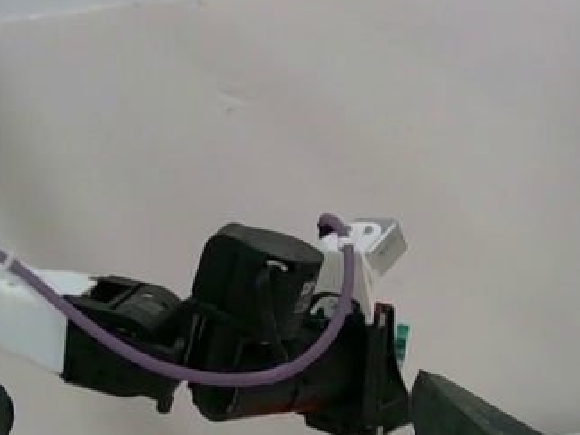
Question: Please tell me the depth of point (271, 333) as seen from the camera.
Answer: 41.3 cm.

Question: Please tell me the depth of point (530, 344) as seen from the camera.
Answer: 86.6 cm.

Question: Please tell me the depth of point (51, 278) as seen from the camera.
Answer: 46.1 cm.

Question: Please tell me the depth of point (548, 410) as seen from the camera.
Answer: 88.0 cm.

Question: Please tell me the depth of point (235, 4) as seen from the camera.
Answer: 78.0 cm.

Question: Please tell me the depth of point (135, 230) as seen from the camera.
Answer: 79.8 cm.

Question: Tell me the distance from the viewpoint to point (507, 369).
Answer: 86.7 cm.

